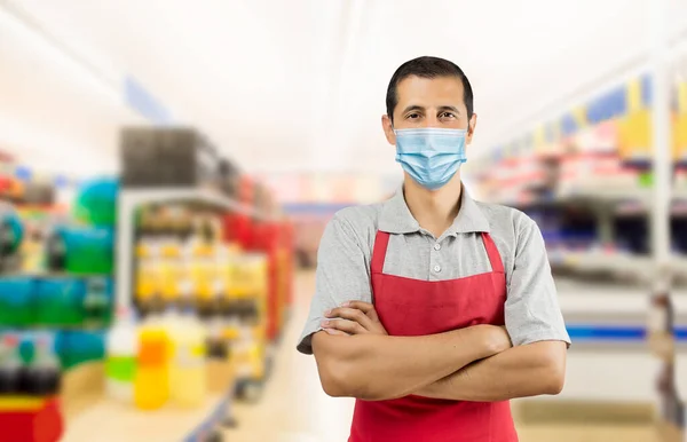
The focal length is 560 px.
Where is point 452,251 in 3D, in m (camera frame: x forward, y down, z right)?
(1.11, 0.06, 0.22)

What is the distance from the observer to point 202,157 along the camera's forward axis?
123 inches

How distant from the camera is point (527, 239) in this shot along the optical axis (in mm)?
1115

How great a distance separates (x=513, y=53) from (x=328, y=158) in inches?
313

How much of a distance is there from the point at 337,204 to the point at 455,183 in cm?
1237

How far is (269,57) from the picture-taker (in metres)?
7.08

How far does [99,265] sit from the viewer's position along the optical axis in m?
2.42

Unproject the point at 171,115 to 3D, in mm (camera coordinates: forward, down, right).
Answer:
(9430, -1783, -2901)

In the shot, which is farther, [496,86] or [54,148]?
[54,148]

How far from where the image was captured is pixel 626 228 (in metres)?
3.82

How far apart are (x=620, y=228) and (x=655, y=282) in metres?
0.50

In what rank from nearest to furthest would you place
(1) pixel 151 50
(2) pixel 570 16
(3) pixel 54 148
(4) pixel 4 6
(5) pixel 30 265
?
1. (5) pixel 30 265
2. (2) pixel 570 16
3. (4) pixel 4 6
4. (1) pixel 151 50
5. (3) pixel 54 148

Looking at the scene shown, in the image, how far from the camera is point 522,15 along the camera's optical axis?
468cm

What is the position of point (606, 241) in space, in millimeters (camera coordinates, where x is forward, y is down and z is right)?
(3842, 137, 1803)

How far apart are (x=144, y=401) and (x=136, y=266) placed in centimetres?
91

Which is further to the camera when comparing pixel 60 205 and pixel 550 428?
pixel 60 205

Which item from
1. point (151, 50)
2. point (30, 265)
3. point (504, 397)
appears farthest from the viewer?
point (151, 50)

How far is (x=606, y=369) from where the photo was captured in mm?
3656

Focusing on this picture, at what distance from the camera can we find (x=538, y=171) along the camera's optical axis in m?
3.68

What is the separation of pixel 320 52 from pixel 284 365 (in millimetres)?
3758

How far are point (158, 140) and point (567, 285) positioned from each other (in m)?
2.71

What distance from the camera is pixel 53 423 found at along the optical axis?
1510 millimetres
